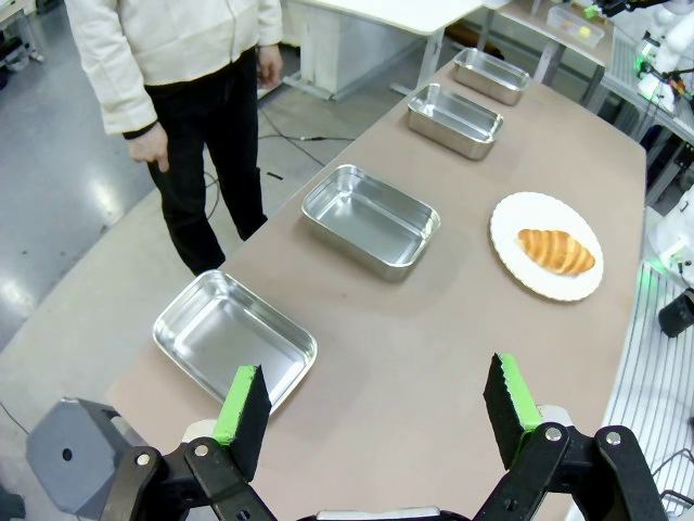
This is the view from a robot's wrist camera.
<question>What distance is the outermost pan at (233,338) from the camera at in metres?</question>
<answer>0.49 m</answer>
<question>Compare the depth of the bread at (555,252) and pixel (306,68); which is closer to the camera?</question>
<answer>the bread at (555,252)</answer>
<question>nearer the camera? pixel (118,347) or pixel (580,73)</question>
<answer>pixel (118,347)</answer>
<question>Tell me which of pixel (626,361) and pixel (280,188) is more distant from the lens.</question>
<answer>pixel (280,188)</answer>
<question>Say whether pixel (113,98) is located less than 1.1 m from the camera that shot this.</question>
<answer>yes</answer>
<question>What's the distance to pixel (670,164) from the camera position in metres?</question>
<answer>1.40 m</answer>
